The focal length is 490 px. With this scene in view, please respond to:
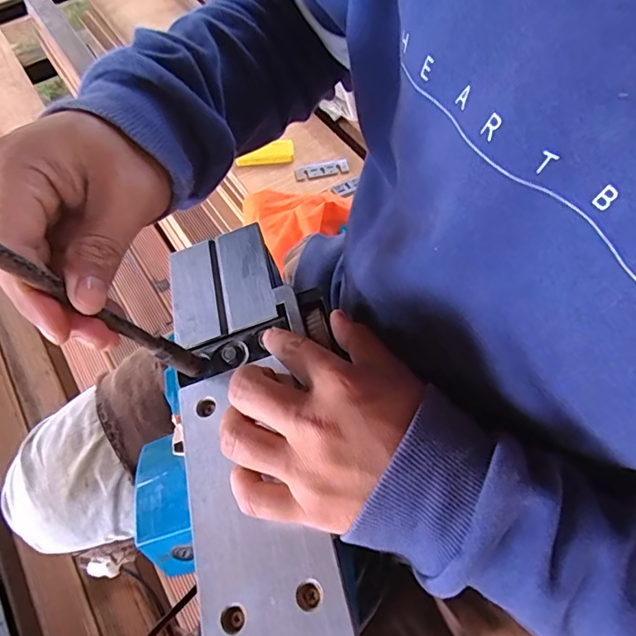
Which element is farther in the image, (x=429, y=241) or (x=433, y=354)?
(x=433, y=354)

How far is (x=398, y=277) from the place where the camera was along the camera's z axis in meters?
0.283

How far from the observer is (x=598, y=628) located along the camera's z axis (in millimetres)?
219

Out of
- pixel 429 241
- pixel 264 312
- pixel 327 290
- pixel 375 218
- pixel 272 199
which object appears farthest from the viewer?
pixel 272 199

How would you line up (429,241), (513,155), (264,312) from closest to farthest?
(513,155) → (429,241) → (264,312)

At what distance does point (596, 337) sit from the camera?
0.206 metres

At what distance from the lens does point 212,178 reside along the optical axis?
283 millimetres

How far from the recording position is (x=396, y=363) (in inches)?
10.47

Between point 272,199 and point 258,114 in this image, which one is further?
point 272,199

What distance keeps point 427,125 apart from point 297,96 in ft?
0.478

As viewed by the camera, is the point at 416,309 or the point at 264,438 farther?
the point at 416,309

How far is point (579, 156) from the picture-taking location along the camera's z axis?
19.0cm

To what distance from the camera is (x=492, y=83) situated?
0.685 ft

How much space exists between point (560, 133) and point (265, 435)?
0.601 ft

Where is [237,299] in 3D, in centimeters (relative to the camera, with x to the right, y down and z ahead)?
(-5.6, -1.3, 33.8)

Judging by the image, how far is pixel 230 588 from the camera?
246mm

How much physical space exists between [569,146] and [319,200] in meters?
0.531

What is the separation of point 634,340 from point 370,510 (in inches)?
5.30

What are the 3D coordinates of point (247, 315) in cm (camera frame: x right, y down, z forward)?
(-4.7, -0.2, 32.8)

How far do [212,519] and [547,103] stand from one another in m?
0.253

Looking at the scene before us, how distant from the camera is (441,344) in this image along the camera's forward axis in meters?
0.281

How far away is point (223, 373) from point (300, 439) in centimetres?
9.8

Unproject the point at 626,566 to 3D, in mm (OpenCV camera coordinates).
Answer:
(134, 108, 212)
